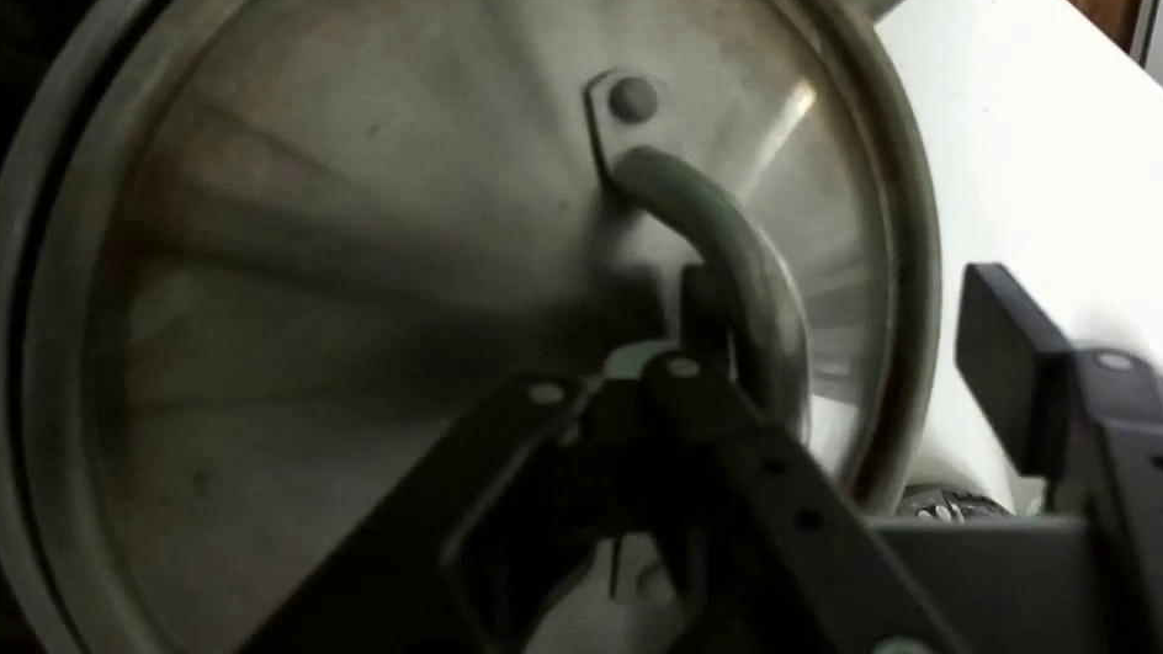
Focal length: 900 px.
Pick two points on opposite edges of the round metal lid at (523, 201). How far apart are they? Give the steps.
Real size: about 17.8 cm
Endpoints: (28, 313), (909, 114)
Apparent size = sqrt((909 - 28)^2 + (313 - 114)^2) = 903 px
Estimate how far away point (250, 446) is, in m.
0.138
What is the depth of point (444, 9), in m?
0.150
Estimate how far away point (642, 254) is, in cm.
16.4
